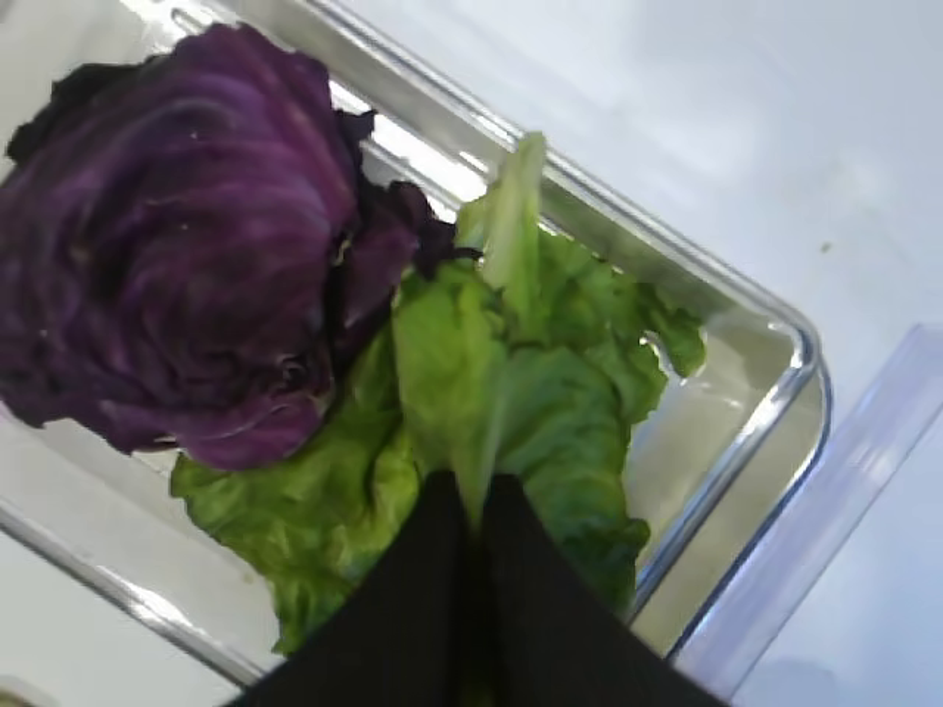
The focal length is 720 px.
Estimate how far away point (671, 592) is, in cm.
20.1
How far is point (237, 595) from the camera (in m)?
0.209
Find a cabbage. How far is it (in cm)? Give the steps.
Position in the image: (204, 257)
Edge pixels: (69, 417), (323, 66)
Size in pixels = sqrt((323 - 69)**2 + (417 - 66)**2) = 433 px
True size ~ 10.3 cm
Depth = focal length * true size / size in pixels = 720 * 10.3 / 433 = 17.1 cm
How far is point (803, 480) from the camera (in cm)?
18.6
